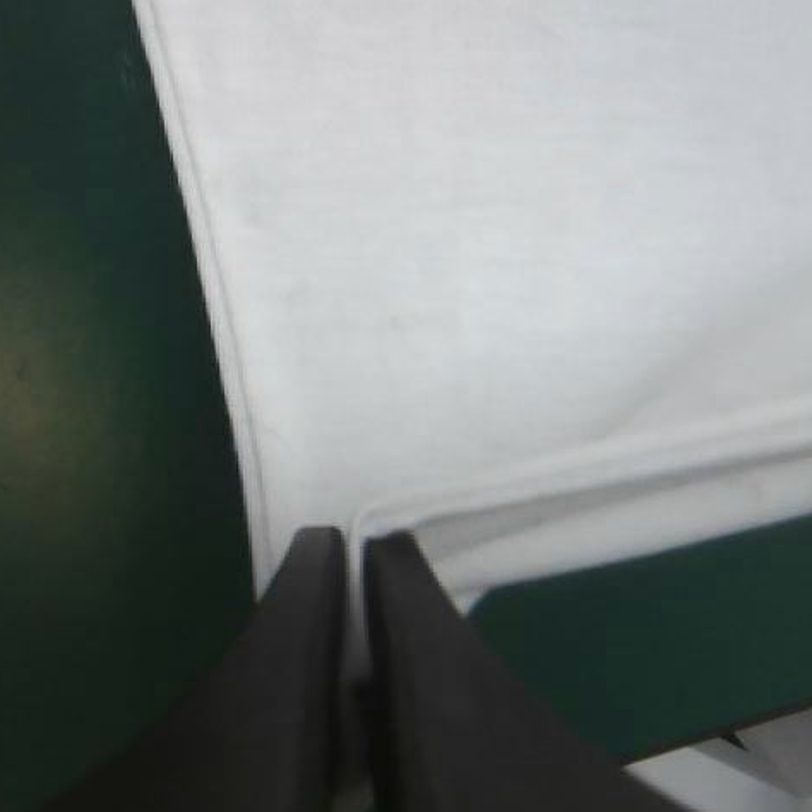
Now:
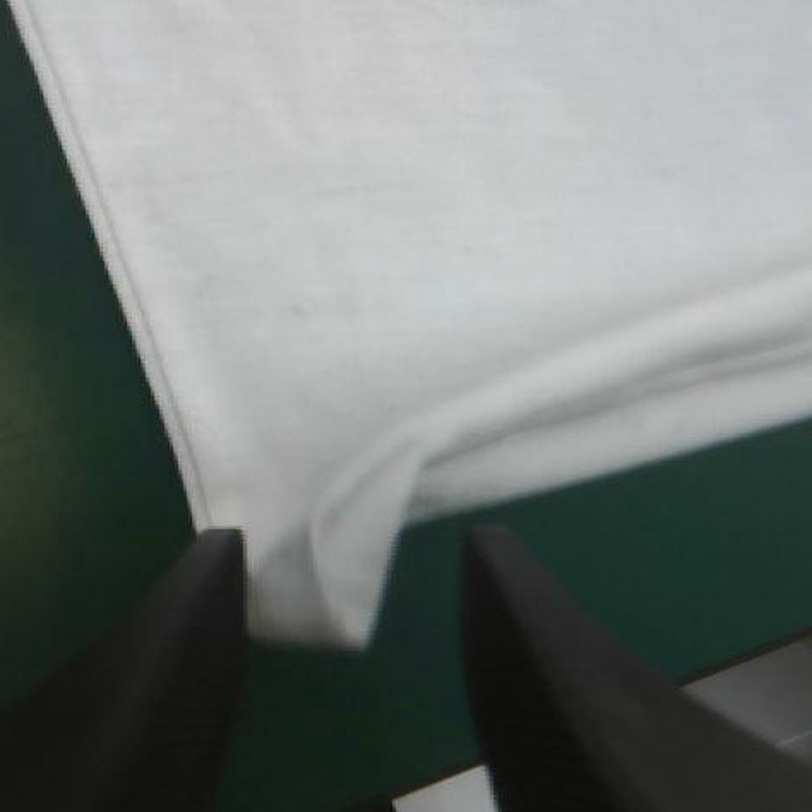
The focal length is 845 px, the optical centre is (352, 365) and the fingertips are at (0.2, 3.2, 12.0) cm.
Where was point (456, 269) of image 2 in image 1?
[566, 294]
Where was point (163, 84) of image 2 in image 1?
[277, 91]
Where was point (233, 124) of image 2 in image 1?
[343, 134]
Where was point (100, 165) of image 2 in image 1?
[204, 164]
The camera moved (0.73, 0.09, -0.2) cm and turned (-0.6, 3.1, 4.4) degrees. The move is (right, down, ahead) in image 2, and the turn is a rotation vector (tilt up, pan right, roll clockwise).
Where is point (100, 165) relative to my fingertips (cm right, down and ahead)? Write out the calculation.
Match in image 1: (204, 164)
Lens distortion: small
With the camera's turn undone = (204, 164) rotated by (0.6, -3.1, -4.4) degrees = (140, 166)
Disparity in x = 140 - 100 = 40 px
Pixels from centre = 140 - 352 = -212 px
Depth = (focal length * move right - pixels from centre * move ahead) / disparity = (845 * 0.73 - (-212) * (-0.2)) / 40 = (616.85 - 42.4) / 40 = 574.45 / 40 = 14.4 cm
Right of the camera = (x - centre x) * depth / focal length = (100 - 352) * 14.4 / 845 = -4.3 cm
Down from the camera = (y - centre y) * depth / focal length = (165 - 365) * 14.4 / 845 = -3.4 cm
From the fingertips = (right, down, depth) - fingertips = (-4.3, -3.4, 14.4) - (0.2, 3.2, 12.0) = (-4.5, -6.6, 2.4) cm
Is that point where the fingertips would close? no
